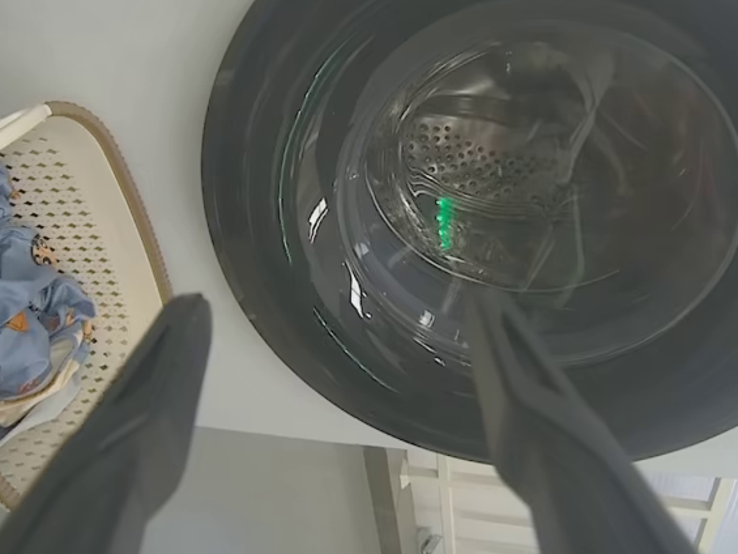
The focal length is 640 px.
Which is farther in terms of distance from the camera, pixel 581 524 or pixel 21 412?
pixel 21 412

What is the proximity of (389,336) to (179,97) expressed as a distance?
0.255 metres

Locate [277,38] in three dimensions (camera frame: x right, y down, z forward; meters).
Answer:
(-0.058, -0.149, 0.392)

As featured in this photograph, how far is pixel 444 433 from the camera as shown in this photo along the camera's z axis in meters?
0.575

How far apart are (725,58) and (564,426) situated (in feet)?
1.252

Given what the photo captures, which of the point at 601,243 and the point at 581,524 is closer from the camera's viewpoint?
the point at 581,524

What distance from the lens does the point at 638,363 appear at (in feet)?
1.699

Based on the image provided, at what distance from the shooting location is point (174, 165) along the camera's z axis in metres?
0.503

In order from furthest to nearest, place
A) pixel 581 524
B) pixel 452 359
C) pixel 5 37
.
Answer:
pixel 452 359 → pixel 5 37 → pixel 581 524

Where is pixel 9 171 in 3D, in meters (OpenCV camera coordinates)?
(-0.286, -0.082, 0.499)

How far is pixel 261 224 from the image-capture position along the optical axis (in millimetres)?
484

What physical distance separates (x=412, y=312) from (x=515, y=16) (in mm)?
264

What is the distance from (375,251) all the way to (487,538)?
179.2 centimetres

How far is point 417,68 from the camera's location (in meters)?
0.433

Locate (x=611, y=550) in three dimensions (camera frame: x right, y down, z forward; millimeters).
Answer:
(25, 28, 72)

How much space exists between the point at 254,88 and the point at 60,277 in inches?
10.65

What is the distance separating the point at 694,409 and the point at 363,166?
1.021 feet

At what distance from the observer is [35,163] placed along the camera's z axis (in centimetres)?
49.2

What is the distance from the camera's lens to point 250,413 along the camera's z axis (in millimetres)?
684

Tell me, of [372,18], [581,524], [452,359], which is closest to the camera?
[581,524]

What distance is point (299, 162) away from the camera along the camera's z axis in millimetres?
457

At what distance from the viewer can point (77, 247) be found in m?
0.551

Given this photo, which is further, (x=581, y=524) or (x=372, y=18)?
(x=372, y=18)
